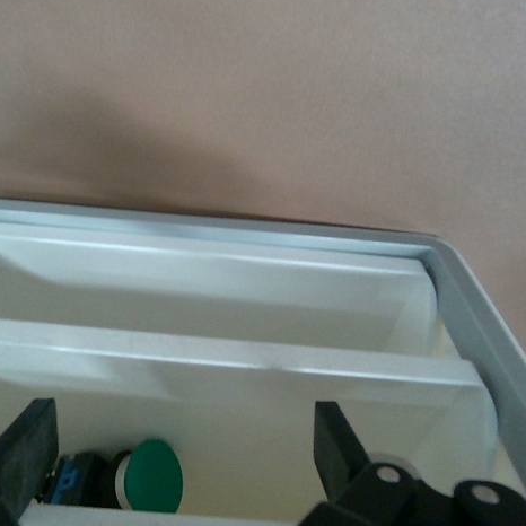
**Question:** Compute the distance along the gripper's forward axis from the finger tips to the white divider at (2, 271).
Options: 77mm | 163mm
**Answer:** 77mm

**Question:** am i left of the metal bolt at (484, 492)
Options: Yes | No
**Answer:** Yes

**Question:** What lateral offset do the fingertips have to make up to be aligned with the white divider at (2, 271)?
Options: left by 104mm | right by 104mm
**Answer:** left by 104mm

